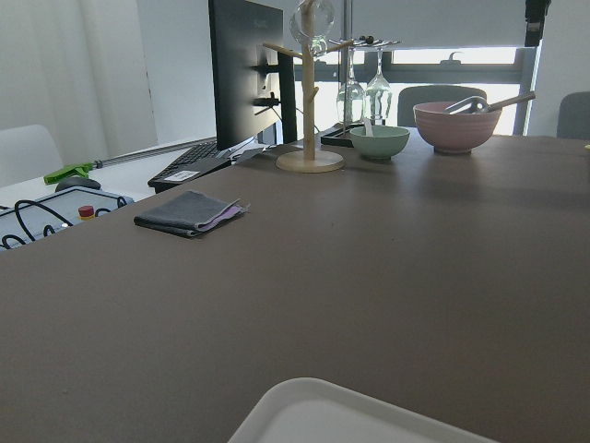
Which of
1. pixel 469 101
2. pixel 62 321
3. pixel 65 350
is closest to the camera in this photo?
pixel 65 350

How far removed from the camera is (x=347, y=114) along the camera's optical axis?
118.3 centimetres

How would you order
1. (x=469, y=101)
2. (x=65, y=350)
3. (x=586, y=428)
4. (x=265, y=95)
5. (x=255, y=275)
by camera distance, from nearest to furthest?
1. (x=586, y=428)
2. (x=65, y=350)
3. (x=255, y=275)
4. (x=469, y=101)
5. (x=265, y=95)

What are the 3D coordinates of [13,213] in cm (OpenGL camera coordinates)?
(-59.3, 2.2, -89.9)

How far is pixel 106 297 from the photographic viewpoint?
45.9cm

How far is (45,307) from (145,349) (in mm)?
144

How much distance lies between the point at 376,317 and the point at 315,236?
7.83 inches

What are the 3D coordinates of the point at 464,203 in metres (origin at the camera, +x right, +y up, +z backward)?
(0.271, 0.033, -0.690)

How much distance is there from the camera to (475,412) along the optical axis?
0.997 ft

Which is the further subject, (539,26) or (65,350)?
(539,26)

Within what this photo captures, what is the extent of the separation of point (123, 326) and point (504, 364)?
1.121 ft

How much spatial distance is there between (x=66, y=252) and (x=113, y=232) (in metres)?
0.074

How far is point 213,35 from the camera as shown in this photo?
849 mm

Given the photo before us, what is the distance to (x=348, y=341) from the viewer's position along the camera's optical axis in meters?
0.381

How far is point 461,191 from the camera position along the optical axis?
0.743 m

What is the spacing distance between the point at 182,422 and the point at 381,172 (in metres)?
0.669

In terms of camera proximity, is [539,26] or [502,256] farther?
[539,26]

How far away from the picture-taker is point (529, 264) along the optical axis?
1.636ft

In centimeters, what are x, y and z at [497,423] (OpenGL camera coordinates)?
(13.9, -13.7, -29.5)

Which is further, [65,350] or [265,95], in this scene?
[265,95]

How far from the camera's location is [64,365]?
0.361m

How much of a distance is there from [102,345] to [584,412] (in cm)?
38.8

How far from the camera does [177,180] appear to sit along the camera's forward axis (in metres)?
0.978
